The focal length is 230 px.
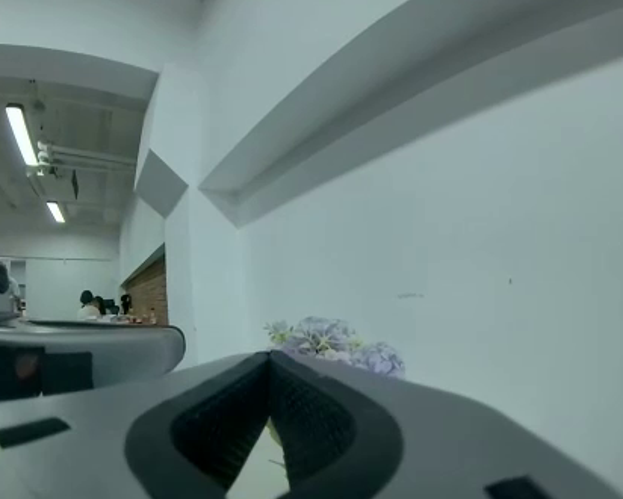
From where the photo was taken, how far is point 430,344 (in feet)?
1.291

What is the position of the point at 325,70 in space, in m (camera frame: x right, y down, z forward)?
(0.040, -0.353, 0.385)

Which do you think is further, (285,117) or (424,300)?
(285,117)

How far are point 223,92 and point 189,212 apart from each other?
1.410 feet

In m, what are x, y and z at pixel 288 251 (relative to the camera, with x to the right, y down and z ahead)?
(-0.066, 0.007, 0.650)

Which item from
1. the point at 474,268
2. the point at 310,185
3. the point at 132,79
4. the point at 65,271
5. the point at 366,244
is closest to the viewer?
the point at 474,268

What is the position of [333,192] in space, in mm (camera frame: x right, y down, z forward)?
(55, -138, 554)

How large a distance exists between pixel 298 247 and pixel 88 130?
286.5 centimetres

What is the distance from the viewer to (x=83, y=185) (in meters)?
2.290

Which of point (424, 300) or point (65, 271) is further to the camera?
point (65, 271)

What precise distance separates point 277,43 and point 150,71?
0.795 metres

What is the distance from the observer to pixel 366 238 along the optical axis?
0.494 metres

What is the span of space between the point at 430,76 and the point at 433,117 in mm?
97

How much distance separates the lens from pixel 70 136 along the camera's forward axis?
1535 millimetres

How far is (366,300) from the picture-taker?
488 millimetres

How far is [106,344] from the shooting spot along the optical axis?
0.071 metres

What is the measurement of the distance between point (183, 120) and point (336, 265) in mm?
815

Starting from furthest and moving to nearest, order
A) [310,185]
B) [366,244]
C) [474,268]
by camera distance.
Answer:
[310,185], [366,244], [474,268]

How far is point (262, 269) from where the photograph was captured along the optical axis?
0.721 m

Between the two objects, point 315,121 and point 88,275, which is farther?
point 88,275

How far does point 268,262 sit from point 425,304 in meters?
0.460

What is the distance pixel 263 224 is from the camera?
0.726 m

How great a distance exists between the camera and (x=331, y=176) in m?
0.557
